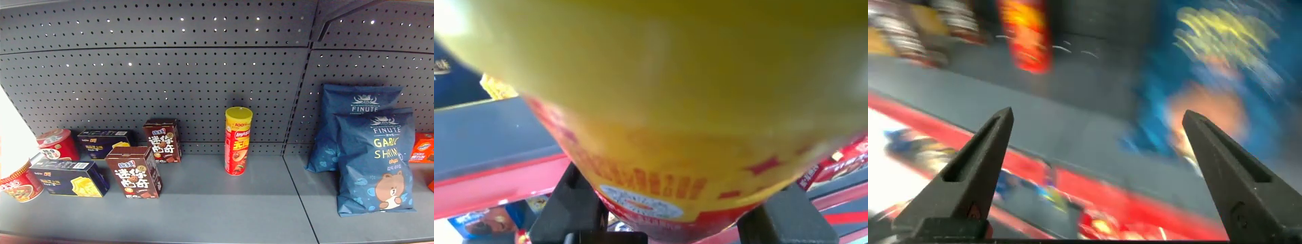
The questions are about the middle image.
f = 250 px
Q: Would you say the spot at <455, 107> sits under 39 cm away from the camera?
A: Yes
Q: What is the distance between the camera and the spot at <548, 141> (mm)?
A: 265 mm, roughly.
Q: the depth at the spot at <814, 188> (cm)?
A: 70.5 cm from the camera.
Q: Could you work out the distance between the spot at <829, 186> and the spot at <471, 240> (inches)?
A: Roughly 37.0 in.
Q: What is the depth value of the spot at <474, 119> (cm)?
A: Close to 28.9 cm.
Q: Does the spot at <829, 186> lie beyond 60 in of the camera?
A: No
